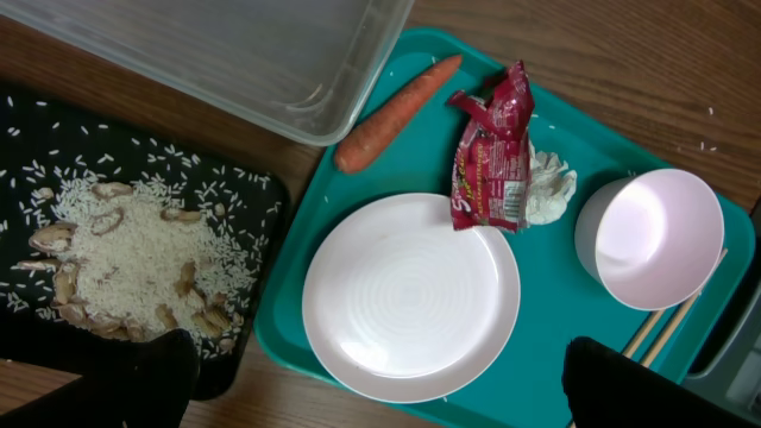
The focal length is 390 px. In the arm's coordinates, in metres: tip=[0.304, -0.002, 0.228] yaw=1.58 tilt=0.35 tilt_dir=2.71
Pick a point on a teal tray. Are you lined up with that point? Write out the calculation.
Teal tray: at (536, 345)
Spot straight below the gripper: (336, 215)
Error right in the picture: about 0.193 m
Error up in the picture: about -0.130 m
Picture right, in the arm's axes = (cos(yaw), sin(yaw)) = (cos(1.58), sin(1.58)) = (-0.009, 1.000)
Picture up, in the arm's axes = (-sin(yaw), cos(yaw)) = (-1.000, -0.009)
Move = error right * picture right + error up * picture up = 0.193 * (-0.009, 1.000) + (-0.130) * (-1.000, -0.009) = (0.128, 0.194) m
New position = tip + move = (0.304, -0.002) + (0.128, 0.194) = (0.432, 0.192) m
Distance to move = sqrt(0.128^2 + 0.194^2) = 0.232 m
Lined up (within 0.02 m)? 0.232 >= 0.02, so no
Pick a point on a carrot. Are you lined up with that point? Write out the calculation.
Carrot: at (392, 113)
Spot straight below the gripper: (336, 215)
Error right in the picture: about 0.041 m
Error up in the picture: about 0.082 m
Picture right, in the arm's axes = (cos(yaw), sin(yaw)) = (cos(1.58), sin(1.58)) = (-0.009, 1.000)
Picture up, in the arm's axes = (-sin(yaw), cos(yaw)) = (-1.000, -0.009)
Move = error right * picture right + error up * picture up = 0.041 * (-0.009, 1.000) + 0.082 * (-1.000, -0.009) = (-0.082, 0.040) m
New position = tip + move = (0.304, -0.002) + (-0.082, 0.040) = (0.222, 0.038) m
Distance to move = sqrt((-0.082)^2 + 0.040^2) = 0.091 m
Lined up (within 0.02 m)? 0.091 >= 0.02, so no
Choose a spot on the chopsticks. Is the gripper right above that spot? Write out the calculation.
Chopsticks: at (678, 321)
Spot straight below the gripper: (336, 215)
Error right in the picture: about 0.340 m
Error up in the picture: about -0.109 m
Picture right, in the arm's axes = (cos(yaw), sin(yaw)) = (cos(1.58), sin(1.58)) = (-0.009, 1.000)
Picture up, in the arm's axes = (-sin(yaw), cos(yaw)) = (-1.000, -0.009)
Move = error right * picture right + error up * picture up = 0.340 * (-0.009, 1.000) + (-0.109) * (-1.000, -0.009) = (0.106, 0.341) m
New position = tip + move = (0.304, -0.002) + (0.106, 0.341) = (0.410, 0.339) m
Distance to move = sqrt(0.106^2 + 0.341^2) = 0.357 m
Lined up (within 0.02 m)? 0.357 >= 0.02, so no
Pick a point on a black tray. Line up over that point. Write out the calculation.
Black tray: at (35, 131)
Spot straight below the gripper: (336, 215)
Error right in the picture: about -0.223 m
Error up in the picture: about 0.064 m
Picture right, in the arm's axes = (cos(yaw), sin(yaw)) = (cos(1.58), sin(1.58)) = (-0.009, 1.000)
Picture up, in the arm's axes = (-sin(yaw), cos(yaw)) = (-1.000, -0.009)
Move = error right * picture right + error up * picture up = -0.223 * (-0.009, 1.000) + 0.064 * (-1.000, -0.009) = (-0.062, -0.224) m
New position = tip + move = (0.304, -0.002) + (-0.062, -0.224) = (0.242, -0.226) m
Distance to move = sqrt((-0.062)^2 + (-0.224)^2) = 0.232 m
Already lined up (within 0.02 m)? 0.232 >= 0.02, so no
